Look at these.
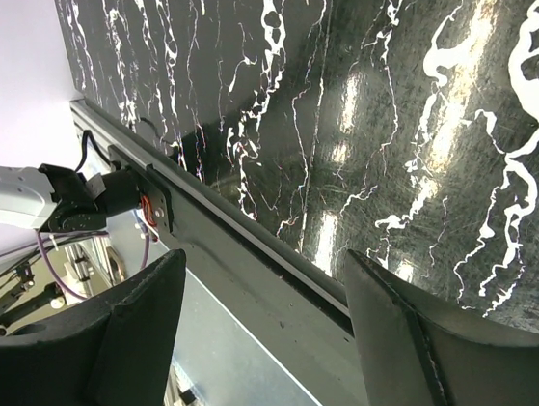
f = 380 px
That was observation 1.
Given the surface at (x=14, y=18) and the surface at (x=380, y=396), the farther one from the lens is the surface at (x=14, y=18).
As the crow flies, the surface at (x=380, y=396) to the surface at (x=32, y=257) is 35.1 inches.
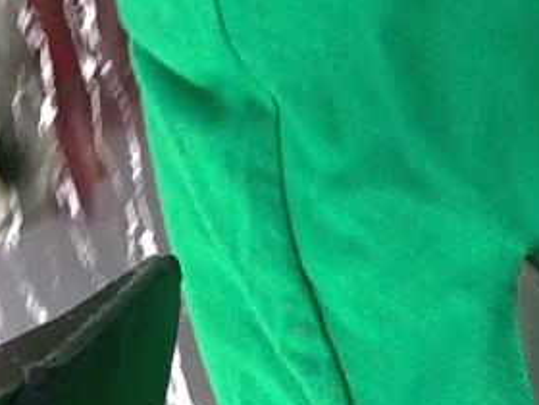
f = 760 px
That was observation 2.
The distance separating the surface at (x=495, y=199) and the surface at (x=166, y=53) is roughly 3.8 inches.
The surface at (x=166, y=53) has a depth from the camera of 7.7 inches.
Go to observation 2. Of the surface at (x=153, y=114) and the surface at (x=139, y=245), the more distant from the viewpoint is the surface at (x=139, y=245).
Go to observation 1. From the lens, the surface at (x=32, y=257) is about 31.7 inches away.
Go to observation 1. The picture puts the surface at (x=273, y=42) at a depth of 10.8 inches.
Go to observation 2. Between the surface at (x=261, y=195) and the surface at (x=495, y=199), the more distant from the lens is the surface at (x=261, y=195).
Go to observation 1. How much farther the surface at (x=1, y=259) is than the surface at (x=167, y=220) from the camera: 9.8 inches.
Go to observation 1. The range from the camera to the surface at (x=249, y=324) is 17.7 inches.
